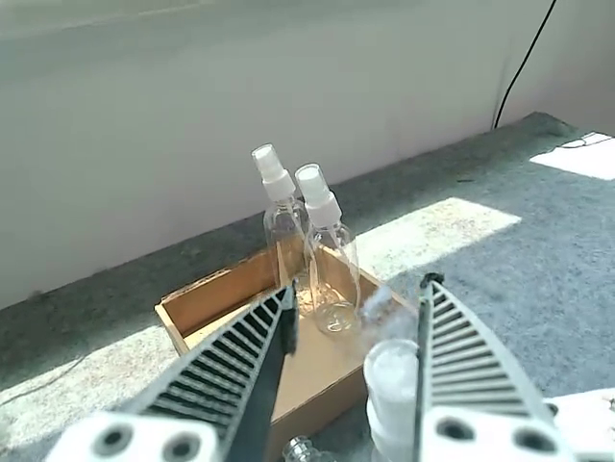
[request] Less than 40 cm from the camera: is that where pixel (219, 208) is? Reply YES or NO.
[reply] NO
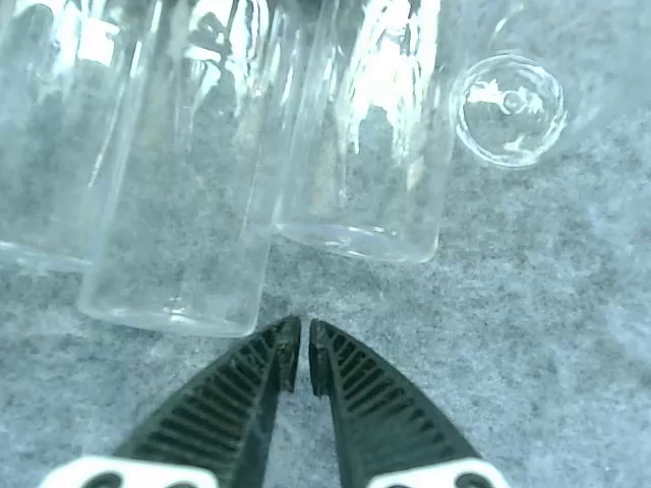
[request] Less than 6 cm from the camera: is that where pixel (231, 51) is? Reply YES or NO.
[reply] NO
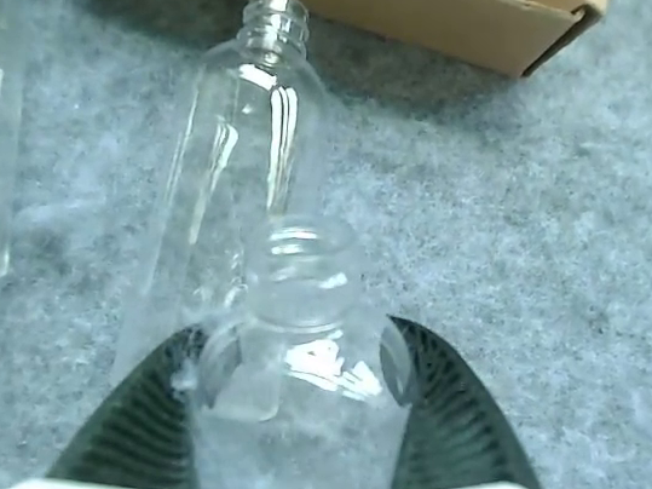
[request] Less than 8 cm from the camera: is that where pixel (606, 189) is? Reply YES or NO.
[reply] NO
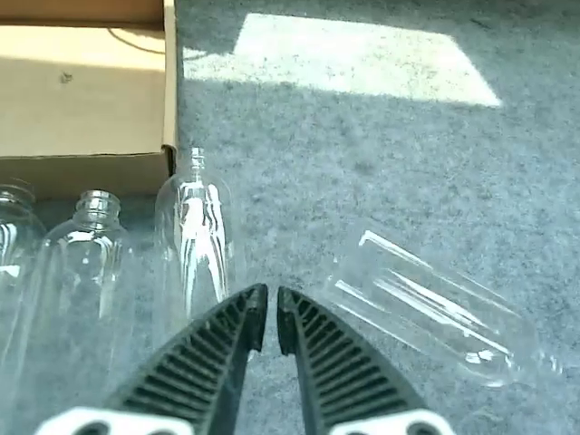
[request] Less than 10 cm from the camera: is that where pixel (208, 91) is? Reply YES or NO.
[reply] NO
